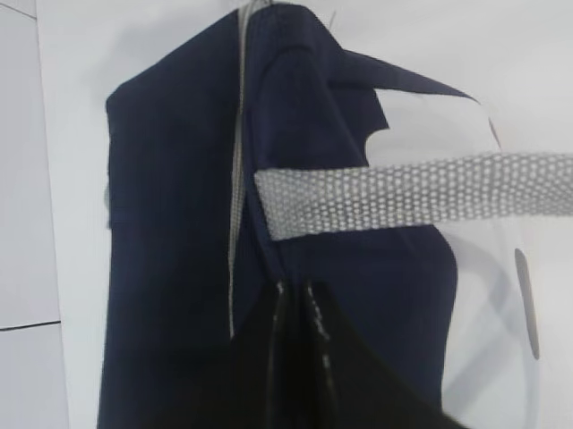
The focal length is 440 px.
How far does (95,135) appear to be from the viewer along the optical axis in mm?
402

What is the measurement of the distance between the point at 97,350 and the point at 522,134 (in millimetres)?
347

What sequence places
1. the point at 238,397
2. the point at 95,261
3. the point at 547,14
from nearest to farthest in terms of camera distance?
the point at 238,397, the point at 547,14, the point at 95,261

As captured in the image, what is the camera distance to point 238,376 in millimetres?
75

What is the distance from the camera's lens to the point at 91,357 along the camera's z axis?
368mm

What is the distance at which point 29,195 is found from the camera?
1.409ft

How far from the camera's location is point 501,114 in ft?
0.693

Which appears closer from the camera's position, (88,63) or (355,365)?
(355,365)

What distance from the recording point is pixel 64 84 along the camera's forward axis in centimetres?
44.2

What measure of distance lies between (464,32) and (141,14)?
0.279 metres

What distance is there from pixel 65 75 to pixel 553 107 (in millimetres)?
427

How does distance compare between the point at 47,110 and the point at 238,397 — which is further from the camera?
the point at 47,110

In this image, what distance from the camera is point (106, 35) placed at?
1.342ft

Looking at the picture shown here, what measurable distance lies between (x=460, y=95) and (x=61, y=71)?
396 millimetres

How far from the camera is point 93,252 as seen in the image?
384 mm

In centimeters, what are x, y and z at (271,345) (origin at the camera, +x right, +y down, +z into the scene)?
(-0.4, 2.8, 8.5)

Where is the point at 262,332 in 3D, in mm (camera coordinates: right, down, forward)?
(-6, 27, 90)

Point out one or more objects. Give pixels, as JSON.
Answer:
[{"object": "grey zipper", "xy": [236, 179]}]
